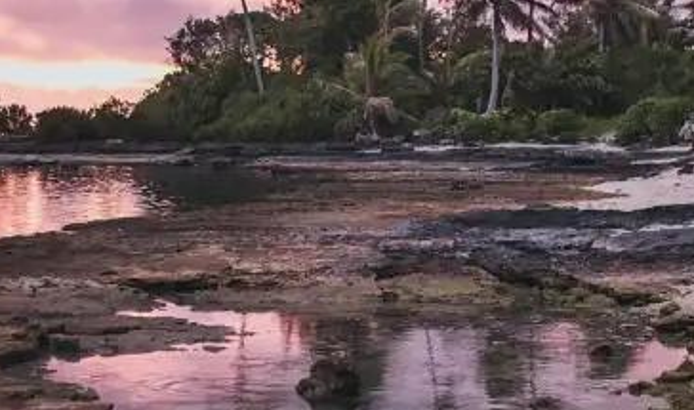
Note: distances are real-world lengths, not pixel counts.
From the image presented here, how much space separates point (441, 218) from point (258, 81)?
150ft

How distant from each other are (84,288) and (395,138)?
45.3 meters

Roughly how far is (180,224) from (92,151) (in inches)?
1645

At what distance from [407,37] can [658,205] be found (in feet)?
153

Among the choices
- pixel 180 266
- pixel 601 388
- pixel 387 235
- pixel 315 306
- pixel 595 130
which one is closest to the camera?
pixel 601 388

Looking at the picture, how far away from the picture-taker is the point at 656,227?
1701 centimetres

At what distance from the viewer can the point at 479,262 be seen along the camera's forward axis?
46.4 feet

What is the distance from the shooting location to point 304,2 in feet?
245

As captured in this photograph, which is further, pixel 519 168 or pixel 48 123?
pixel 48 123

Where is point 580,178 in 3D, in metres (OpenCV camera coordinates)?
(7.00, -0.81, 32.56)

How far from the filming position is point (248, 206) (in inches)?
1041

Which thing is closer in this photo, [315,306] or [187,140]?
[315,306]

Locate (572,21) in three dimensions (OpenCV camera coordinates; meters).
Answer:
(13.35, -10.83, 64.49)

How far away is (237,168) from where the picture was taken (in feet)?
154

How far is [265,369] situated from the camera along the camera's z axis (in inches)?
360

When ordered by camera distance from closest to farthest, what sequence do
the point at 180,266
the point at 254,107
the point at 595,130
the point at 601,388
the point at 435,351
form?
the point at 601,388 → the point at 435,351 → the point at 180,266 → the point at 595,130 → the point at 254,107

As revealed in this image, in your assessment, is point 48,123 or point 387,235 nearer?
point 387,235

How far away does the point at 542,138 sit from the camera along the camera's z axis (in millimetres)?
49563

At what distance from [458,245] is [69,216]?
11931 mm

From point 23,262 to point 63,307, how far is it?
4605 millimetres

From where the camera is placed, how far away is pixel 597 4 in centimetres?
6161

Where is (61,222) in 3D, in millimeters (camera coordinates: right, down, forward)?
(-6014, 372, 23927)

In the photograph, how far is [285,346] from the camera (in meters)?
10.1
